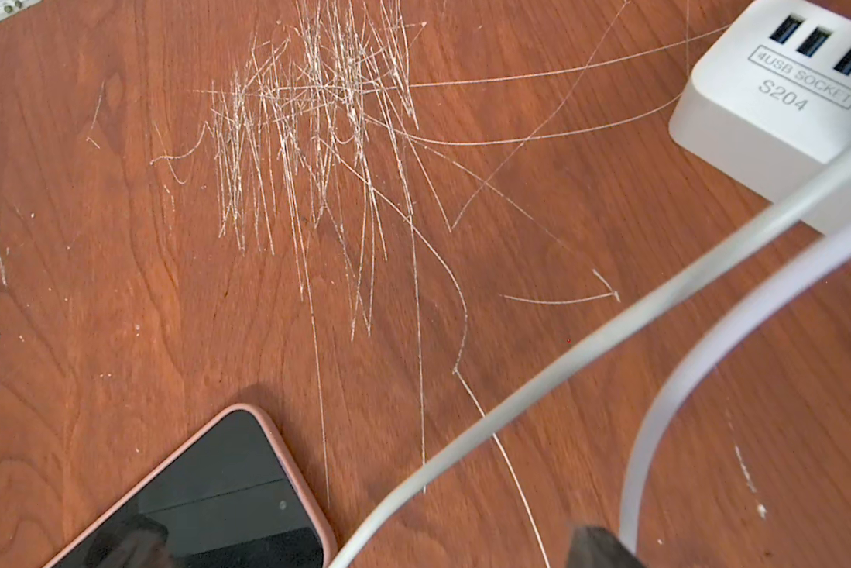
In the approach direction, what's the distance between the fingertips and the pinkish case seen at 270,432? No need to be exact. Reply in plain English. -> Approx. 10 centimeters.
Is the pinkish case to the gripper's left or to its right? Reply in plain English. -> Looks like left.
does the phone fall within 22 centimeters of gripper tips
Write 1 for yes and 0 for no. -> 1
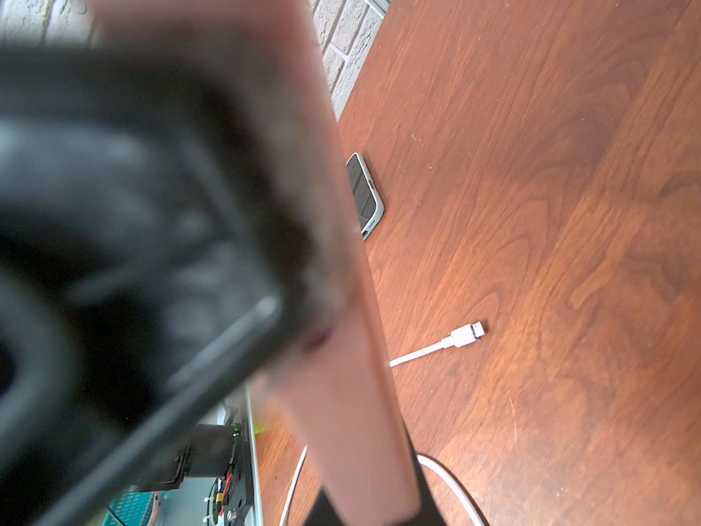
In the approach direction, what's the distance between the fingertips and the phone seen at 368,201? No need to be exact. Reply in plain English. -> Approx. 29 centimeters.
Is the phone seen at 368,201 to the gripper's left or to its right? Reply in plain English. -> Looks like left.
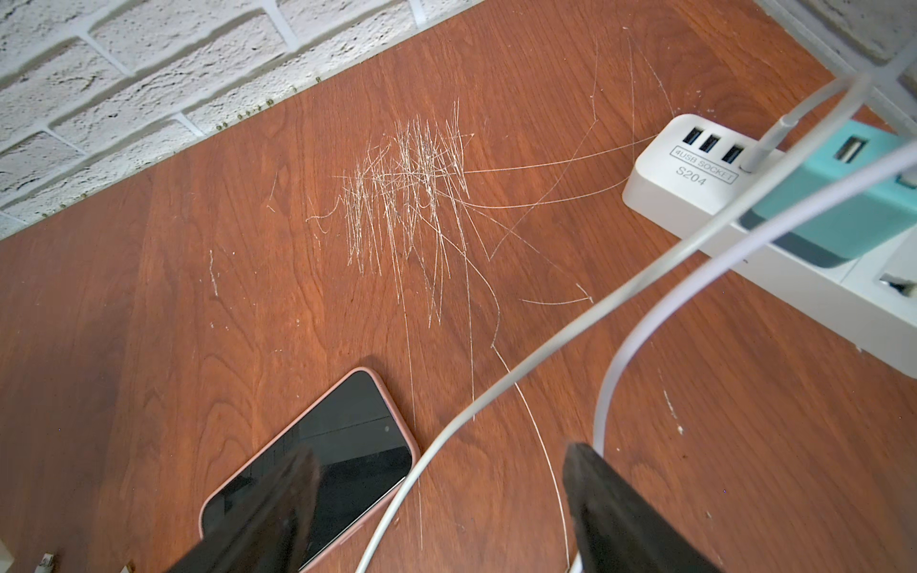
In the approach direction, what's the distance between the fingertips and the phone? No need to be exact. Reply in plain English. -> Approx. 9 centimeters.
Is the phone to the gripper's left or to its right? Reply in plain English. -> Looks like left.
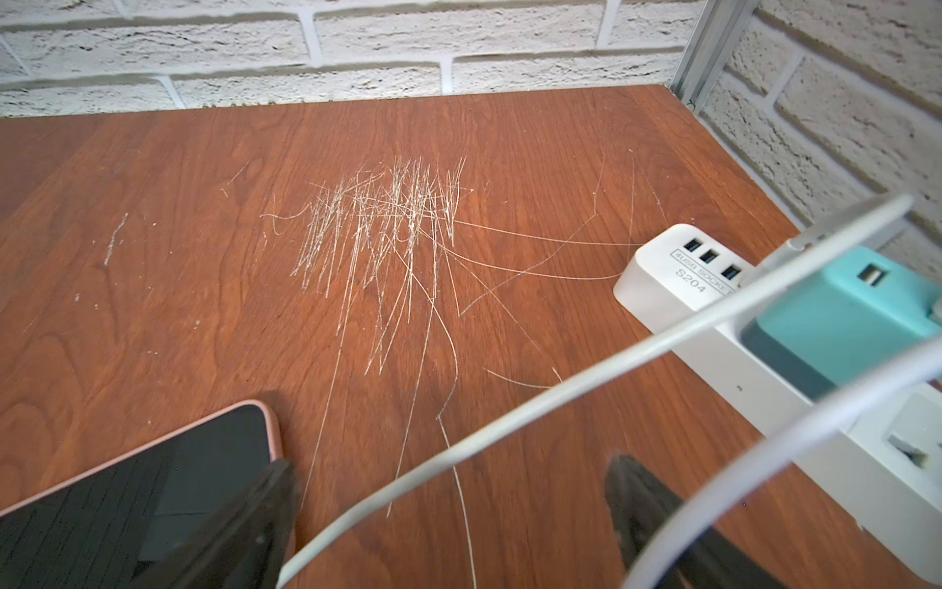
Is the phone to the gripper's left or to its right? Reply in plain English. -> Looks like left.
